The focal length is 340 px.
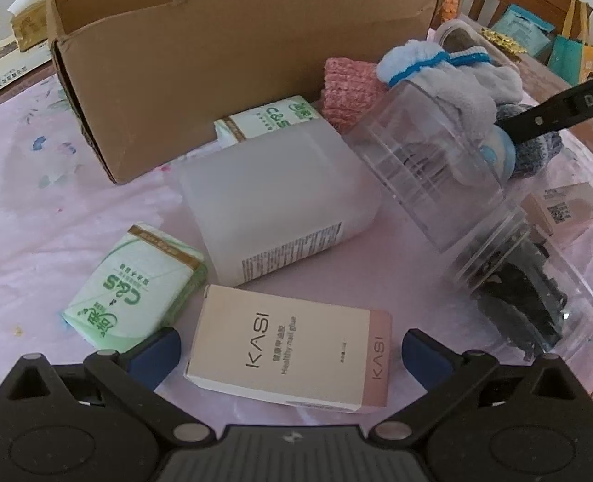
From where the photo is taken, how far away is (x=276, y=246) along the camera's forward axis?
0.144 metres

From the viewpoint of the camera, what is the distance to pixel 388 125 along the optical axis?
0.127 meters

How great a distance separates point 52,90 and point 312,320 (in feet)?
1.150

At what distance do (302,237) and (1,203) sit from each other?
229 millimetres

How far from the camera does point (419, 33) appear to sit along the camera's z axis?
9.75 inches

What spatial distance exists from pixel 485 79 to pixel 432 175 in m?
0.178

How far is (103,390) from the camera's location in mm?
72

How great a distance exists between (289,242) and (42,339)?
14.1 centimetres

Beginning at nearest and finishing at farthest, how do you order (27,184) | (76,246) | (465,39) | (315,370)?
(315,370), (76,246), (27,184), (465,39)

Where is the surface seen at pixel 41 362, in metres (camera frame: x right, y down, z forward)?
(-0.073, 0.034, 0.073)

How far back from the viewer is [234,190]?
0.146 m

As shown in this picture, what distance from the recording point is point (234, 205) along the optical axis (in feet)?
0.467

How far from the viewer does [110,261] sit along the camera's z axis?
146 millimetres

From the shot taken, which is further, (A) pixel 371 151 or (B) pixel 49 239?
(B) pixel 49 239

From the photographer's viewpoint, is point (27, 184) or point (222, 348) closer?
point (222, 348)

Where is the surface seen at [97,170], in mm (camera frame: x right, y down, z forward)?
(-137, -50, 204)

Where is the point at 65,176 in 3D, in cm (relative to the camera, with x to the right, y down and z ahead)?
(-16.4, -4.7, 20.1)

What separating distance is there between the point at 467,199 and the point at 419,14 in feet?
0.657

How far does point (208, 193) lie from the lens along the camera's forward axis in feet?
0.473

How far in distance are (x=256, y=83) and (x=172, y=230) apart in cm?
10.5

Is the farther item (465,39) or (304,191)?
(465,39)

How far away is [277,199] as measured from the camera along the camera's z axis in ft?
0.477

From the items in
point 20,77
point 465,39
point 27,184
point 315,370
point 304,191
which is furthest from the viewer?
point 20,77
